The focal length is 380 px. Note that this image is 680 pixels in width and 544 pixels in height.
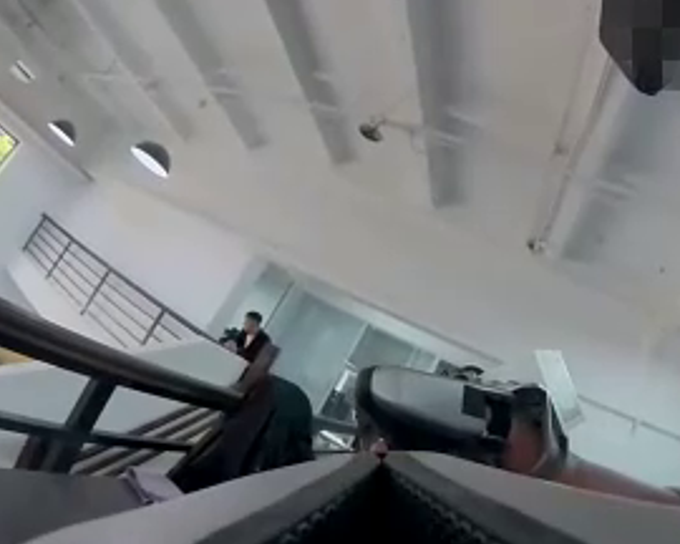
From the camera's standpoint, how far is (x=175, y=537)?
0.067 m

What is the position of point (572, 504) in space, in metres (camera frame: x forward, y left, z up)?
(0.067, -0.050, -0.052)

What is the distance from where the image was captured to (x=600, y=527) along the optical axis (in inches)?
2.28

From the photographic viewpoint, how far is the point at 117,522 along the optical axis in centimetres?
6.9

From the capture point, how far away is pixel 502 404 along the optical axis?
25.1 centimetres

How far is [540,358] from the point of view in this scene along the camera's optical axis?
267mm

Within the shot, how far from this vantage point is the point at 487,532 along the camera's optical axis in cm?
6.6

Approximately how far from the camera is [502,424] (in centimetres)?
24.6

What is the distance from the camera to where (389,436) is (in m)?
0.222

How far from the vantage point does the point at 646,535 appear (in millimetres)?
52
